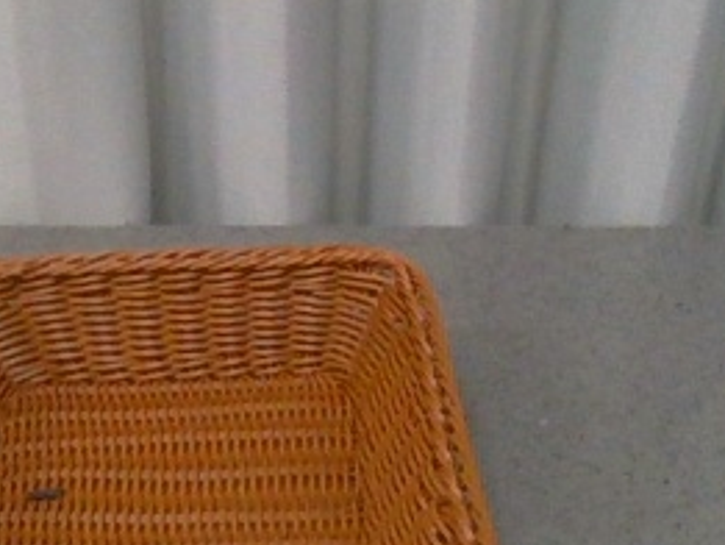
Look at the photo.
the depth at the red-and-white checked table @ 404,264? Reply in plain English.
There isn't a red-and-white checked table in this view.
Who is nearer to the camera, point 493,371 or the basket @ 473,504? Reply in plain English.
The basket @ 473,504, it seems.
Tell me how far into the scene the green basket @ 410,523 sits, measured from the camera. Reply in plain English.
This photo doesn't show any green basket.
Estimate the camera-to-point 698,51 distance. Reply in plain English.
Maybe 689mm.
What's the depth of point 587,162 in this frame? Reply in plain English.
I'd say 741mm.
